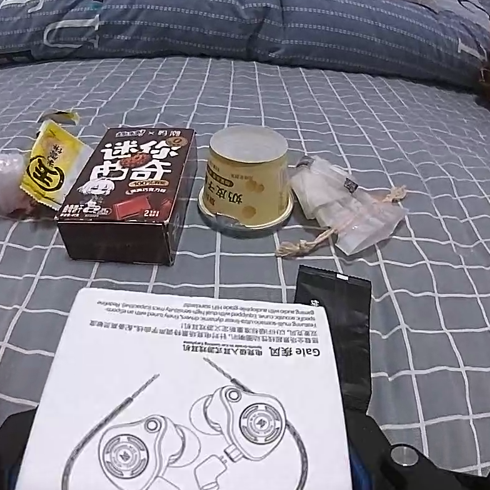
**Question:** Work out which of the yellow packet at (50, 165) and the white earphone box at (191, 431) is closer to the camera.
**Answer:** The white earphone box

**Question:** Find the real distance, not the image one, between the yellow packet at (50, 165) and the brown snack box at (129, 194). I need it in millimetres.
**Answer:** 115 mm

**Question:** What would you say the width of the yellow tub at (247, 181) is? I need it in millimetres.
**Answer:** 69 mm

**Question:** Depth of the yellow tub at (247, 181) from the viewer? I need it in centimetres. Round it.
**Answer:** 29 cm

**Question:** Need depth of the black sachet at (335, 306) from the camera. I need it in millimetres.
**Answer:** 263 mm

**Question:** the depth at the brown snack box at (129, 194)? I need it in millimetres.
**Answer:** 293 mm

